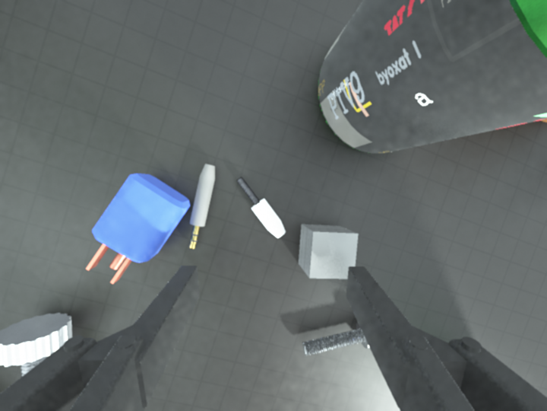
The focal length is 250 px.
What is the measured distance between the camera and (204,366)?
15.5cm

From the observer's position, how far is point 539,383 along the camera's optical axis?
0.628 feet

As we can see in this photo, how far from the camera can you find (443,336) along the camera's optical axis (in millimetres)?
176

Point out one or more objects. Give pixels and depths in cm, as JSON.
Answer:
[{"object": "charger", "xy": [138, 221], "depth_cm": 11.7}, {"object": "can", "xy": [434, 71], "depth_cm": 7.1}, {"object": "bolt", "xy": [335, 342], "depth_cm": 15.4}, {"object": "cube", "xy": [327, 251], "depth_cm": 13.3}, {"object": "plug", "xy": [264, 211], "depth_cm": 14.2}]

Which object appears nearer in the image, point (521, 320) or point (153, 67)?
point (153, 67)

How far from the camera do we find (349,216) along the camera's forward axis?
0.16 meters

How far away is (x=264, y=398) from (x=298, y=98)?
7.41 inches

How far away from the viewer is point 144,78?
0.448 feet

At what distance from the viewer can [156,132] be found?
0.14 meters

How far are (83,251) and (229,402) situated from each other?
0.13m

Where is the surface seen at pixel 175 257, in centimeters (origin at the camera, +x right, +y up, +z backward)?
(-5.7, -3.0, -14.7)

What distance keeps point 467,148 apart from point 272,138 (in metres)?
0.13

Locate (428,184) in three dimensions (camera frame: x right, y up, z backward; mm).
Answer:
(102, 14, -165)

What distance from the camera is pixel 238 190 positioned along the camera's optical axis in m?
0.15

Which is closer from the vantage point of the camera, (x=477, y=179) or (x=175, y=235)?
(x=175, y=235)

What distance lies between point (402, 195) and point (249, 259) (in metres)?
0.11

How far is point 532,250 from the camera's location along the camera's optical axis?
180 mm
